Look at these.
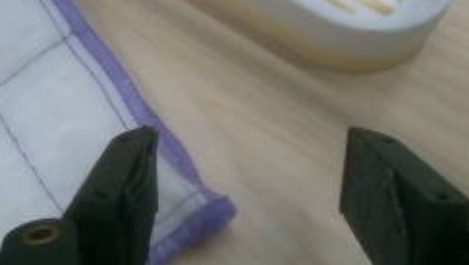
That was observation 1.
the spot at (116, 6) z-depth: 17.3 cm
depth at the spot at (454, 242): 7.2 cm
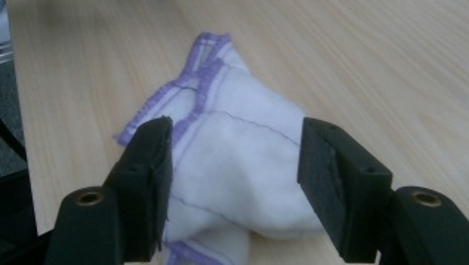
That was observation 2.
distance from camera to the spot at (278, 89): 22.2 cm
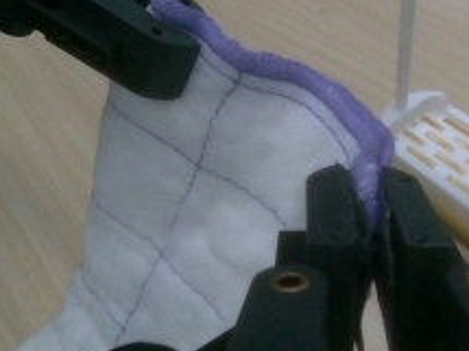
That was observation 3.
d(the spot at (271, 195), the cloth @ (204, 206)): 3.4 cm
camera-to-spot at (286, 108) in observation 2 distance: 16.5 cm
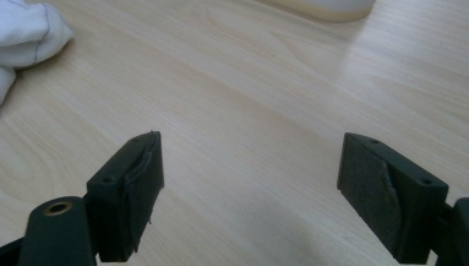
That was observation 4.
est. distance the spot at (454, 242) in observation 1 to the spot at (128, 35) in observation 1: 13.6 cm
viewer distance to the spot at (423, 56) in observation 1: 16.4 cm
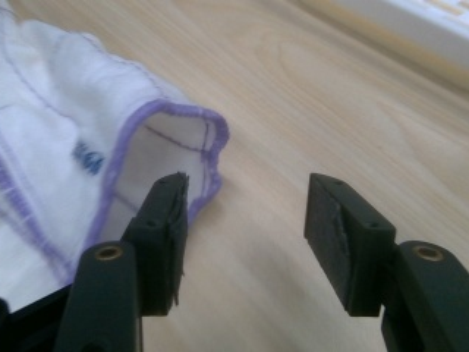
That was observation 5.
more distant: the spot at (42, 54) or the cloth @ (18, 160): The spot at (42, 54)
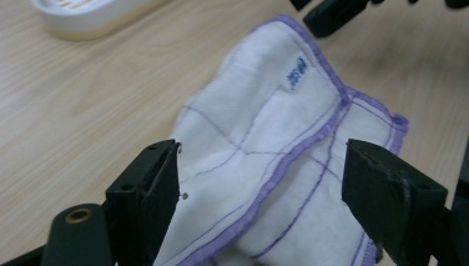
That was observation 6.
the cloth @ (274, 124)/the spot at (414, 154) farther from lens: The spot at (414, 154)
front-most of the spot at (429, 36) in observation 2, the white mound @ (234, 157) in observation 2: The white mound @ (234, 157) in observation 2
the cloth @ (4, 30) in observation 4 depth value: 17.5 cm
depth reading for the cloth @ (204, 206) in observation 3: 15.8 cm
